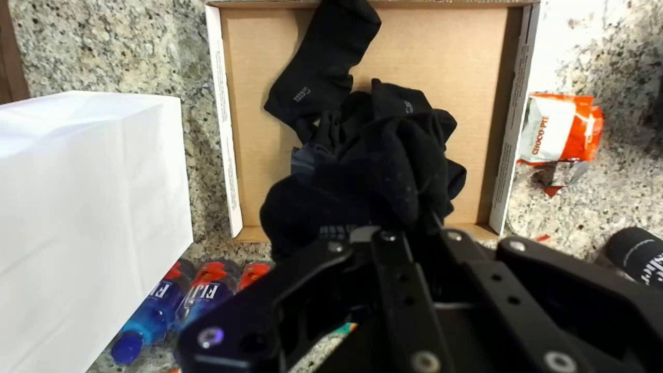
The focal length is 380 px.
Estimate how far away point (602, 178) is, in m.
0.572
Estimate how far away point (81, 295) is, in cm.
35.3
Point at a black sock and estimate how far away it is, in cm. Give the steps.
Position in the image: (312, 87)
Edge pixels: (297, 50), (352, 81)
Span in the image = sqrt((352 - 297)^2 + (81 - 50)^2) = 63 px
Physical span: about 8.2 cm
Depth = focal length * physical span / span in the image = 380 * 8.2 / 63 = 49.5 cm
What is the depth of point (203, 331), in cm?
8.6
